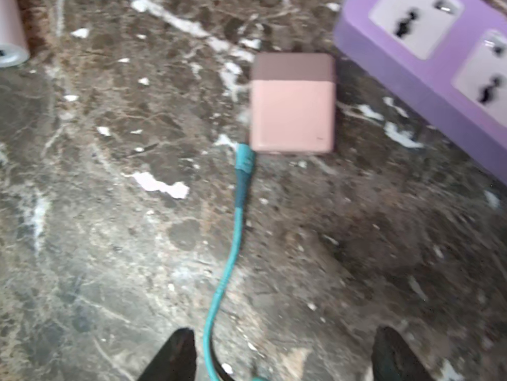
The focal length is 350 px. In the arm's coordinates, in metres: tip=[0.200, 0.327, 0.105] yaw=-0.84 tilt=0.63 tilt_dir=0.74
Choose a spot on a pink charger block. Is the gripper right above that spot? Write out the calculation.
Pink charger block: pixel (293, 107)
Going straight down, the gripper lands at: (282, 278)
Gap right in the picture ≈ 0.005 m
Gap up in the picture ≈ 0.079 m
Picture right, in the arm's axes = (cos(yaw), sin(yaw)) = (cos(-0.84), sin(-0.84)) = (0.667, -0.745)
Picture up, in the arm's axes = (-sin(yaw), cos(yaw)) = (0.745, 0.667)
Move = gap right × picture right + gap up × picture up = 0.005 × (0.667, -0.745) + 0.079 × (0.745, 0.667) = (0.062, 0.049) m
Goal = tip + move = (0.200, 0.327) + (0.062, 0.049) = (0.262, 0.376) m
Length of the move = √(0.062² + 0.049²) = 0.079 m
Lined up (within 0.02 m)? 0.079 ≥ 0.02, so no
